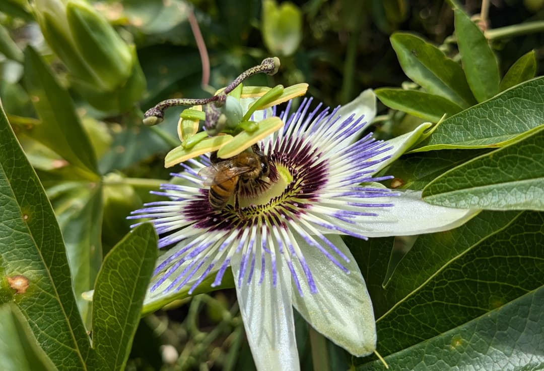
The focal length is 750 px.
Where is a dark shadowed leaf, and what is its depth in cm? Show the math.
Location: (476, 57)
Opposite edges: (460, 8), (490, 97)
Apparent span = sqrt((490 - 460)^2 + (97 - 8)^2) = 94 px
Real span: about 1.9 cm
Depth = focal length * real span / apparent span = 750 * 1.9 / 94 = 15.2 cm
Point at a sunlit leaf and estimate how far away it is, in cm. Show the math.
Location: (57, 116)
Opposite edges: (25, 49), (89, 178)
Apparent span = sqrt((89 - 25)^2 + (178 - 49)^2) = 144 px
Real span: about 3.4 cm
Depth = focal length * real span / apparent span = 750 * 3.4 / 144 = 17.7 cm
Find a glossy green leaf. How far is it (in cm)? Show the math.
Location: (80, 233)
Opposite edges: (74, 181), (89, 323)
Apparent span = sqrt((89 - 74)^2 + (323 - 181)^2) = 143 px
Real span: about 3.3 cm
Depth = focal length * real span / apparent span = 750 * 3.3 / 143 = 17.3 cm
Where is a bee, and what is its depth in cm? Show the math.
Location: (232, 175)
Opposite edges: (208, 193), (265, 155)
Apparent span = sqrt((265 - 208)^2 + (193 - 155)^2) = 69 px
Real span: about 1.3 cm
Depth = focal length * real span / apparent span = 750 * 1.3 / 69 = 14.1 cm
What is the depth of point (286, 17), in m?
0.21
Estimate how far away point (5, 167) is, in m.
0.13
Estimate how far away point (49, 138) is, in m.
0.18
